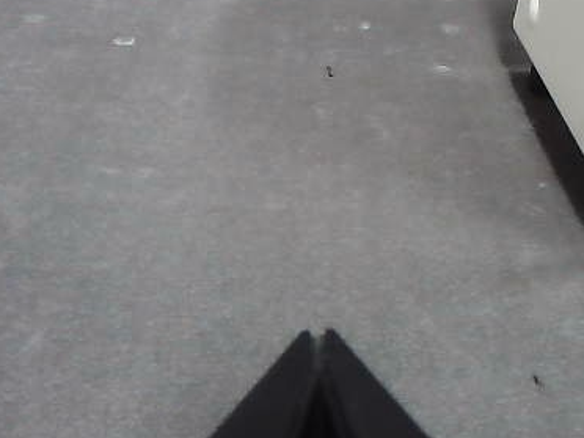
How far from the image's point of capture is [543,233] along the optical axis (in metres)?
0.34

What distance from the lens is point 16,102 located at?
1.391ft

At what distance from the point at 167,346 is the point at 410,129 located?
20.4cm

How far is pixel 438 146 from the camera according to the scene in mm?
399

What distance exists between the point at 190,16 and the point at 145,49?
0.07 metres

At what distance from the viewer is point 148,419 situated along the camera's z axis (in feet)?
0.83

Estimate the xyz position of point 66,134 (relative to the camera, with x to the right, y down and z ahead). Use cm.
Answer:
(-12.4, -4.7, 39.8)

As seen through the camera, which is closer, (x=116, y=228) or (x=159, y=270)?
(x=159, y=270)

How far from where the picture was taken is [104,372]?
0.27 meters

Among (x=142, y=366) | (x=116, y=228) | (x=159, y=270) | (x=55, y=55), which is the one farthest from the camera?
(x=55, y=55)

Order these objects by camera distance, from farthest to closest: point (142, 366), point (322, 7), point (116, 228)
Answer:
point (322, 7), point (116, 228), point (142, 366)

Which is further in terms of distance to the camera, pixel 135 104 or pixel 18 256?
pixel 135 104

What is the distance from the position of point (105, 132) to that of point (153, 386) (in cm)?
18.3

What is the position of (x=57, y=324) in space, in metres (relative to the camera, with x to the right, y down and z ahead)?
(-0.092, 0.041, 0.287)

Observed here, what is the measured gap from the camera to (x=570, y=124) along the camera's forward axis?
358 mm

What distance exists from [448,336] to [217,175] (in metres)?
0.15

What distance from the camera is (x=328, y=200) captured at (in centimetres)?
35.7

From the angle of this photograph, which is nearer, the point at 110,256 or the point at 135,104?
the point at 110,256

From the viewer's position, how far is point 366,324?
29.1 cm

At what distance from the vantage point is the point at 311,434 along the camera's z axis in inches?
4.27

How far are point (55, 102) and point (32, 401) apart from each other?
219mm

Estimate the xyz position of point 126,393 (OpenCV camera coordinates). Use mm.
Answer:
(-59, 62, 261)

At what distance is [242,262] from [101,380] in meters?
0.08
